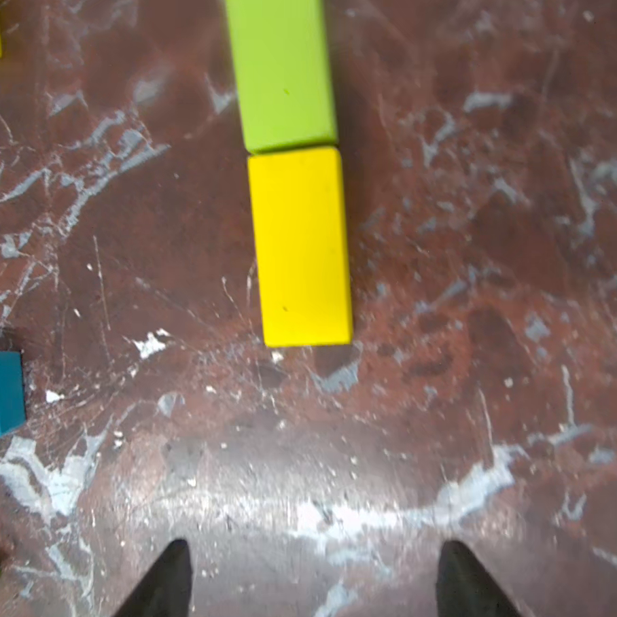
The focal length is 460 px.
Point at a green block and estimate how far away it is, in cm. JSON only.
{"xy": [278, 38], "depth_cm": 14.6}
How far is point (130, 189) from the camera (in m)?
0.176
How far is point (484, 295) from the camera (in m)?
0.160
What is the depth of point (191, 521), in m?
0.189
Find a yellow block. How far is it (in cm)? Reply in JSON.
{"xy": [300, 248], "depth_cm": 15.3}
